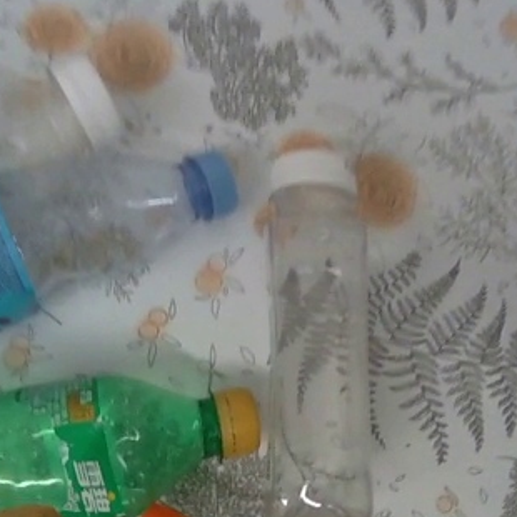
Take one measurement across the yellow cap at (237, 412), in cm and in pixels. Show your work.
True size ≈ 2.8 cm
Edge pixels: (234, 390), (243, 454)
Size in pixels = √((243 − 234)² + (454 − 390)²) = 65 px
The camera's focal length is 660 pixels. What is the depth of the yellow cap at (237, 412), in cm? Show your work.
Distance = focal length × true size ÷ size in pixels = 660 × 2.8 ÷ 65 = 28.4 cm
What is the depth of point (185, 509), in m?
0.298
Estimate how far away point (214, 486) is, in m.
0.301
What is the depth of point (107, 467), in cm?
25.0
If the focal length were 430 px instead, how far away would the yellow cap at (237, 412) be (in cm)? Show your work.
Distance = focal length × true size ÷ size in pixels = 430 × 2.8 ÷ 65 = 18.5 cm
